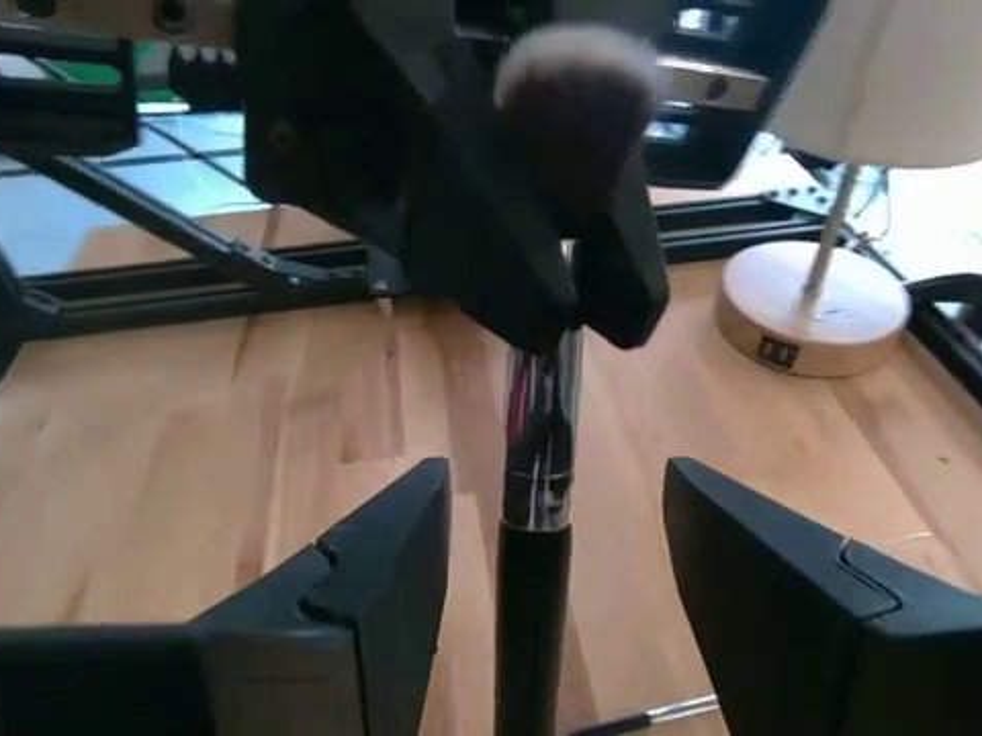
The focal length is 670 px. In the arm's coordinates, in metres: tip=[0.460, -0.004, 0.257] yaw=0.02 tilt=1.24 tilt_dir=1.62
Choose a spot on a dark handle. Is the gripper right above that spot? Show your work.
Dark handle: pixel (530, 550)
Spot straight below the gripper: (570, 483)
Offset right in the picture: about -0.007 m
Offset up in the picture: about -0.010 m
Picture right, in the arm's axes = (cos(yaw), sin(yaw)) = (cos(0.02), sin(0.02)) = (1.000, 0.020)
Picture up, in the arm's axes = (-sin(yaw), cos(yaw)) = (-0.020, 1.000)
Move = offset right * picture right + offset up * picture up = -0.007 * (1.000, 0.020) + (-0.010) * (-0.020, 1.000) = (-0.007, -0.010) m
Goal = tip + move = (0.460, -0.004) + (-0.007, -0.010) = (0.453, -0.014) m
Distance to move = sqrt((-0.007)^2 + (-0.010)^2) = 0.012 m
Lined up (within 0.02 m)? 0.012 < 0.02, so yes
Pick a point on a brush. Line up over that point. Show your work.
Brush: pixel (577, 88)
Spot straight below the gripper: (570, 483)
Offset right in the picture: about 0.004 m
Offset up in the picture: about 0.026 m
Picture right, in the arm's axes = (cos(yaw), sin(yaw)) = (cos(0.02), sin(0.02)) = (1.000, 0.020)
Picture up, in the arm's axes = (-sin(yaw), cos(yaw)) = (-0.020, 1.000)
Move = offset right * picture right + offset up * picture up = 0.004 * (1.000, 0.020) + 0.026 * (-0.020, 1.000) = (0.003, 0.026) m
Goal = tip + move = (0.460, -0.004) + (0.003, 0.026) = (0.463, 0.022) m
Distance to move = sqrt(0.003^2 + 0.026^2) = 0.026 m
Lined up already (within 0.02 m)? 0.026 >= 0.02, so no
